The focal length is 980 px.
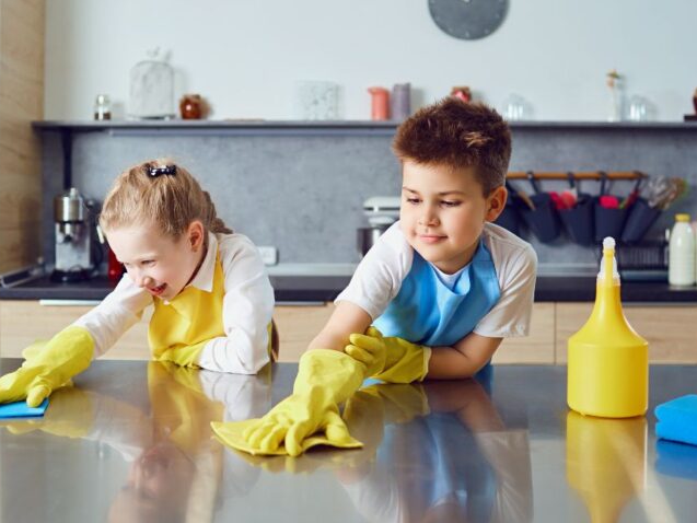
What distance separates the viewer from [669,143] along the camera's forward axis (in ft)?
11.6

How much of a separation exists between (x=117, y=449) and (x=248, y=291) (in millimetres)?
594

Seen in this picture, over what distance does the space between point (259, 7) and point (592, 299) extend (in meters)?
1.54

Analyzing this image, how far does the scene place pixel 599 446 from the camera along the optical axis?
1.08 metres

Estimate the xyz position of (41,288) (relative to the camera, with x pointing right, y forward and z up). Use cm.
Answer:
(-94, 298, -8)

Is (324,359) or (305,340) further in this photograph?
(305,340)

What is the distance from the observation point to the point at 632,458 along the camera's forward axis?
3.42 ft

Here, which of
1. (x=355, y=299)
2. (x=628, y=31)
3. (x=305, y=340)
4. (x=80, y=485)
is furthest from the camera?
(x=628, y=31)

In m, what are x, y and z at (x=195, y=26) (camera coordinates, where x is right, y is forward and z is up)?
(-0.55, 3.48, 0.84)

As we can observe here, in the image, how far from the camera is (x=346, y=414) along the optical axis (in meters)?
1.21

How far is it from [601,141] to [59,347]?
8.47 feet

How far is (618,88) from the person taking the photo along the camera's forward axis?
350cm

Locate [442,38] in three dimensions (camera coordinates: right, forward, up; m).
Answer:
(0.33, 3.49, 0.79)

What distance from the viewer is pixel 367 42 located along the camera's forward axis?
11.4 feet

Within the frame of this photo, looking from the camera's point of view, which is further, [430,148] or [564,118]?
[564,118]

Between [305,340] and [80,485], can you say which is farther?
[305,340]

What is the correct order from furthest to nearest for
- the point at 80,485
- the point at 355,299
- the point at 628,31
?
the point at 628,31 > the point at 355,299 > the point at 80,485

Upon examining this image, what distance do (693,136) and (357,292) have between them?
97.4 inches

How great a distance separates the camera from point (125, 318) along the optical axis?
1.60m

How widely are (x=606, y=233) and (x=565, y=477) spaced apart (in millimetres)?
2544

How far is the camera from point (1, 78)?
3.03m

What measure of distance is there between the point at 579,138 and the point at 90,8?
1805 millimetres

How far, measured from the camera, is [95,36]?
348 cm
